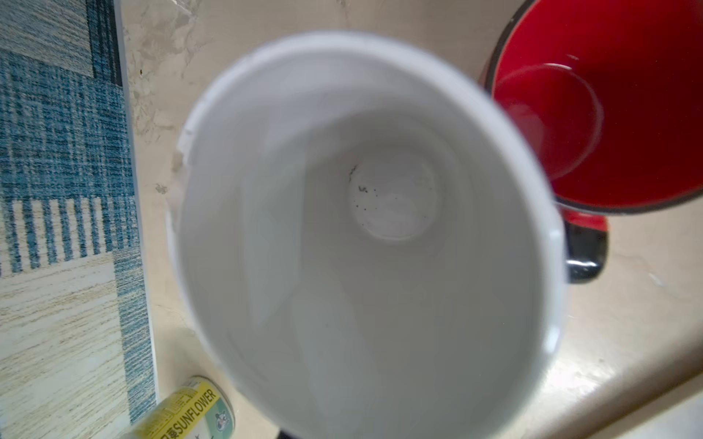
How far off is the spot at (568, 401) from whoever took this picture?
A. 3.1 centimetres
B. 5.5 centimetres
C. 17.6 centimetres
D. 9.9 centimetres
C. 17.6 centimetres
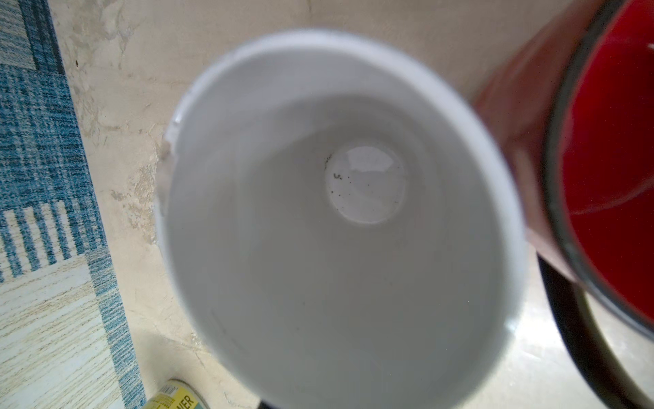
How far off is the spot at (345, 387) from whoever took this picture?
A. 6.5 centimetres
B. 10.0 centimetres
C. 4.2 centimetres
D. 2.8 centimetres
A. 6.5 centimetres
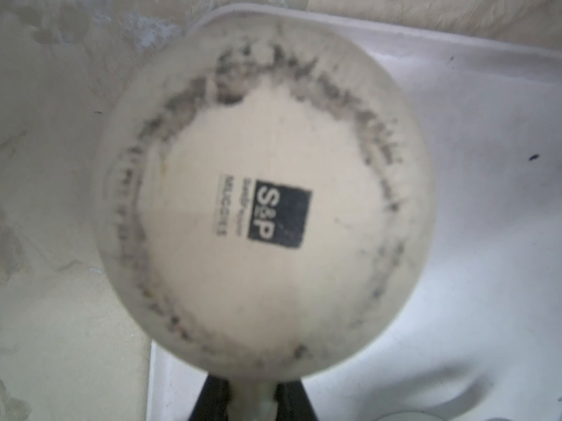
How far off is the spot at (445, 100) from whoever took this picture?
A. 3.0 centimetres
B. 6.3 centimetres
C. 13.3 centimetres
C. 13.3 centimetres
